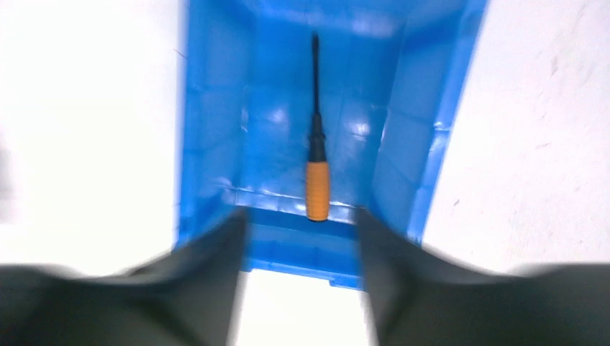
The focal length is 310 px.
Query: pointing line of jaws within 34 mm of the screwdriver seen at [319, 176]
Result: No.
Query: How far forward must the end effector still travel before its fingertips draw even with the screwdriver? In mm, please.
Result: ~90 mm.
Query: is the bin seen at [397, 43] more right than the gripper fingers
Result: Yes.
